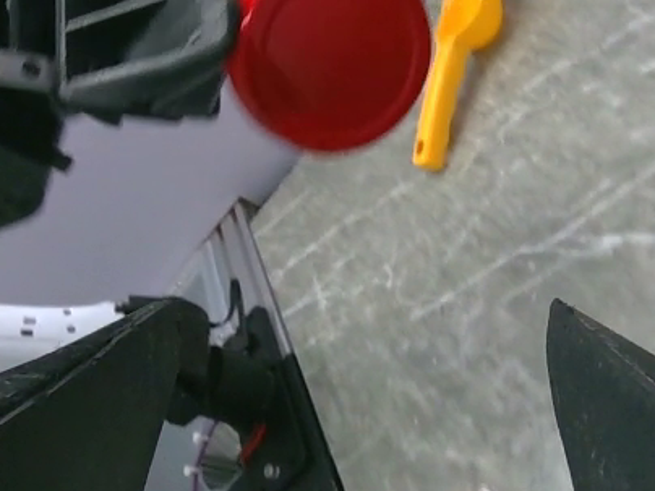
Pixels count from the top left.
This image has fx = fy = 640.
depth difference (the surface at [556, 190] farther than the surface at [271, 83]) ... 9.9 in
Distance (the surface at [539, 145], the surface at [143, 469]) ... 16.0 in
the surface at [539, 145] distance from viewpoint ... 18.4 in
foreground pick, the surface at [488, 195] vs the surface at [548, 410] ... the surface at [548, 410]
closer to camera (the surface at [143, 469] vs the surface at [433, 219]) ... the surface at [143, 469]
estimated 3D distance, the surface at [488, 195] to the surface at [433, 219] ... 2.2 in
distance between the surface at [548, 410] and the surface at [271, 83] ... 11.1 in
